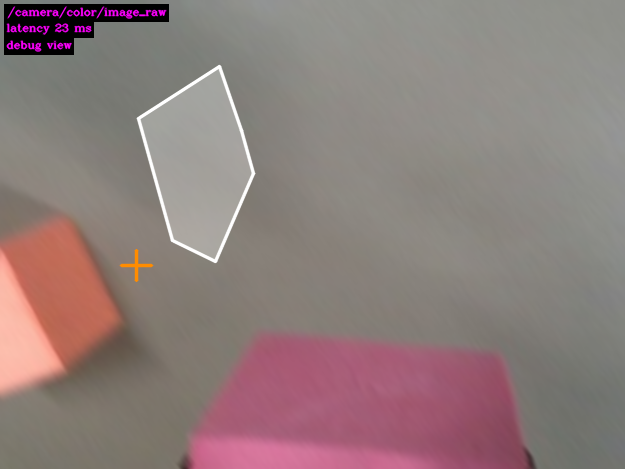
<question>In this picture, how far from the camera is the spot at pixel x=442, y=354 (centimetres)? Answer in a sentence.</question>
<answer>The photo places the spot at pixel x=442, y=354 at a depth of 17.4 cm.</answer>
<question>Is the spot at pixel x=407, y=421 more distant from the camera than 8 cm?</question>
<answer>Yep.</answer>
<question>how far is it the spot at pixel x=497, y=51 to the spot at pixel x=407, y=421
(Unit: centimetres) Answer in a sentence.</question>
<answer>The straight-line distance between the spot at pixel x=497, y=51 and the spot at pixel x=407, y=421 is 24.1 cm.</answer>
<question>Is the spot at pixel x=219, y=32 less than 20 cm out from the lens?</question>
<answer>Nope.</answer>
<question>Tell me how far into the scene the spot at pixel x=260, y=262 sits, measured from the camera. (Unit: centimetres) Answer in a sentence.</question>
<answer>Measured from the camera, the spot at pixel x=260, y=262 is 38.1 cm away.</answer>
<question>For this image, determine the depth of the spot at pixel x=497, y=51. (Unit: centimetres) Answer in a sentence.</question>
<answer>The depth of the spot at pixel x=497, y=51 is 33.7 cm.</answer>
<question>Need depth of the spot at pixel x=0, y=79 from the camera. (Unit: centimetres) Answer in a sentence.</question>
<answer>The camera sees the spot at pixel x=0, y=79 at a depth of 37.9 cm.</answer>
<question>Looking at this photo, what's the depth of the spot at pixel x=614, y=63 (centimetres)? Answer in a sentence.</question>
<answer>Looking through the camera, the spot at pixel x=614, y=63 is about 32.9 cm away.</answer>
